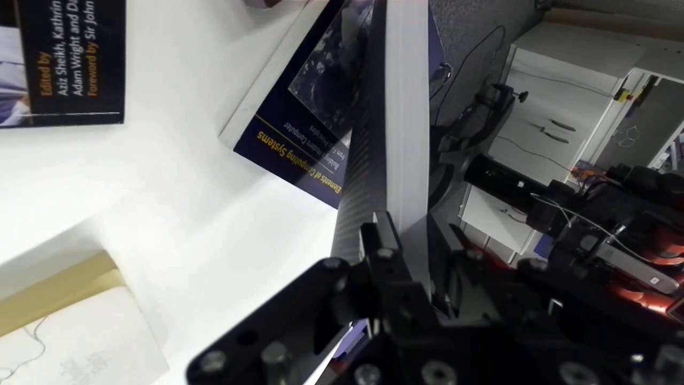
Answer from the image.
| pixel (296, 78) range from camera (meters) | 0.29 |
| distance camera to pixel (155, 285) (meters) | 0.31 |
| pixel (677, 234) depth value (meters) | 1.71 |
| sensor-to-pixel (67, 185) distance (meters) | 0.22 |
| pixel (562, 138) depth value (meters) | 2.62 |
